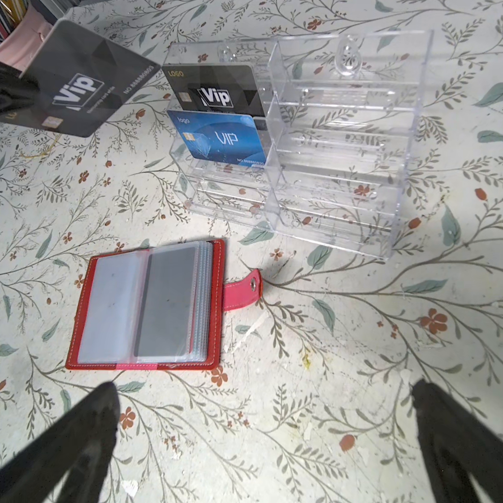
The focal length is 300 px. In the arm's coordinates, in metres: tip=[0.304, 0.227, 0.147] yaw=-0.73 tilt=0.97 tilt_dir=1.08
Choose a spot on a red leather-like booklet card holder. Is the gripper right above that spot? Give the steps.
Red leather-like booklet card holder: at (115, 310)
Spot straight below the gripper: (333, 397)
Gap right in the picture ≈ -0.194 m
Gap up in the picture ≈ 0.064 m
Picture right, in the arm's axes = (cos(yaw), sin(yaw)) = (cos(-0.73), sin(-0.73)) = (0.745, -0.667)
Picture up, in the arm's axes = (-sin(yaw), cos(yaw)) = (0.667, 0.745)
Move = gap right × picture right + gap up × picture up = -0.194 × (0.745, -0.667) + 0.064 × (0.667, 0.745) = (-0.102, 0.177) m
Goal = tip + move = (0.304, 0.227) + (-0.102, 0.177) = (0.202, 0.404) m
Length of the move = √((-0.102)² + 0.177²) = 0.204 m
Lined up (within 0.02 m)? 0.204 ≥ 0.02, so no
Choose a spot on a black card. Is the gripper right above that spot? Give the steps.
Black card: at (212, 91)
Spot straight below the gripper: (333, 397)
Gap right in the picture ≈ -0.065 m
Gap up in the picture ≈ 0.199 m
Picture right, in the arm's axes = (cos(yaw), sin(yaw)) = (cos(-0.73), sin(-0.73)) = (0.745, -0.667)
Picture up, in the arm's axes = (-sin(yaw), cos(yaw)) = (0.667, 0.745)
Move = gap right × picture right + gap up × picture up = -0.065 × (0.745, -0.667) + 0.199 × (0.667, 0.745) = (0.084, 0.192) m
Goal = tip + move = (0.304, 0.227) + (0.084, 0.192) = (0.388, 0.419) m
Length of the move = √(0.084² + 0.192²) = 0.210 m
Lined up (within 0.02 m)? 0.210 ≥ 0.02, so no
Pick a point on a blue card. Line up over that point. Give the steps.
Blue card: at (221, 140)
Spot straight below the gripper: (333, 397)
Gap right in the picture ≈ -0.073 m
Gap up in the picture ≈ 0.184 m
Picture right, in the arm's axes = (cos(yaw), sin(yaw)) = (cos(-0.73), sin(-0.73)) = (0.745, -0.667)
Picture up, in the arm's axes = (-sin(yaw), cos(yaw)) = (0.667, 0.745)
Move = gap right × picture right + gap up × picture up = -0.073 × (0.745, -0.667) + 0.184 × (0.667, 0.745) = (0.068, 0.186) m
Goal = tip + move = (0.304, 0.227) + (0.068, 0.186) = (0.372, 0.413) m
Length of the move = √(0.068² + 0.186²) = 0.198 m
Lined up before moving (within 0.02 m)? 0.198 ≥ 0.02, so no
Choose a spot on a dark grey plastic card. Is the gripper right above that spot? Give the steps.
Dark grey plastic card: at (82, 81)
Spot straight below the gripper: (333, 397)
Gap right in the picture ≈ -0.090 m
Gap up in the picture ≈ 0.131 m
Picture right, in the arm's axes = (cos(yaw), sin(yaw)) = (cos(-0.73), sin(-0.73)) = (0.745, -0.667)
Picture up, in the arm's axes = (-sin(yaw), cos(yaw)) = (0.667, 0.745)
Move = gap right × picture right + gap up × picture up = -0.090 × (0.745, -0.667) + 0.131 × (0.667, 0.745) = (0.020, 0.158) m
Goal = tip + move = (0.304, 0.227) + (0.020, 0.158) = (0.324, 0.385) m
Length of the move = √(0.020² + 0.158²) = 0.159 m
Lined up (within 0.02 m)? 0.159 ≥ 0.02, so no
